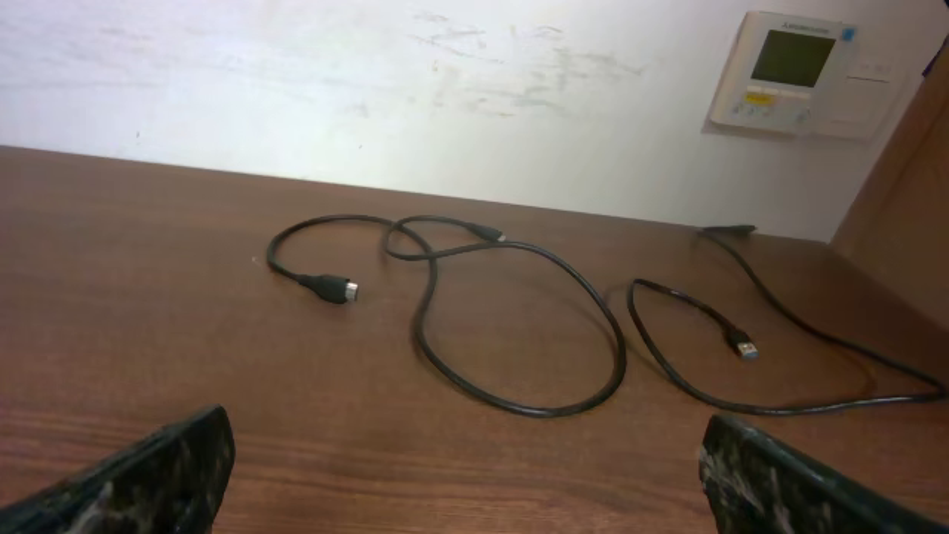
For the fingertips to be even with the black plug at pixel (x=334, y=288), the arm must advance 280mm.
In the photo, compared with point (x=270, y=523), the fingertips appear higher.
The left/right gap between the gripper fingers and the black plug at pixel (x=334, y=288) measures 114mm to the left.
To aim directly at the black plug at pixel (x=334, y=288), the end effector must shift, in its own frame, down.
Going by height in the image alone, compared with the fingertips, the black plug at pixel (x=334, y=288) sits higher.
